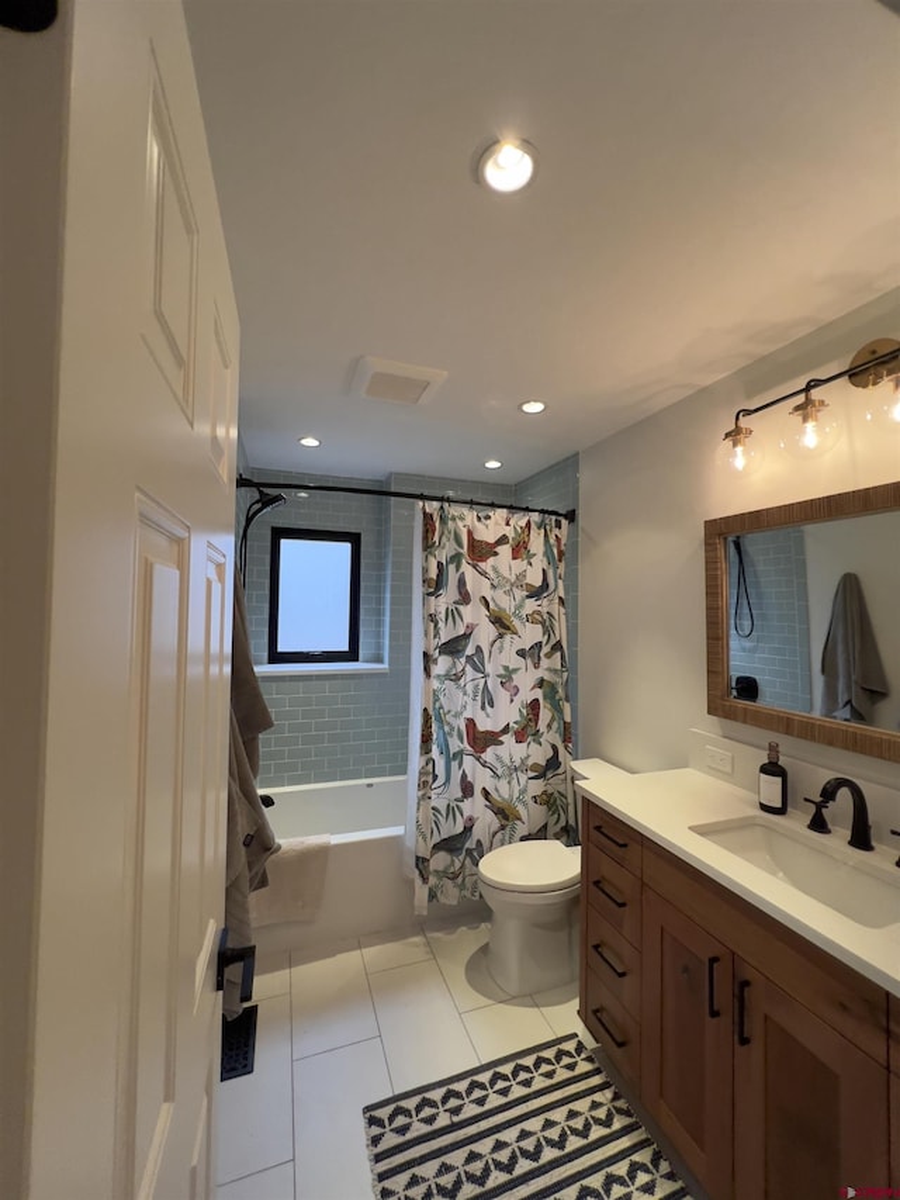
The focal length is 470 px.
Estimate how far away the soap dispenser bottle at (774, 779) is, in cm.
144.3
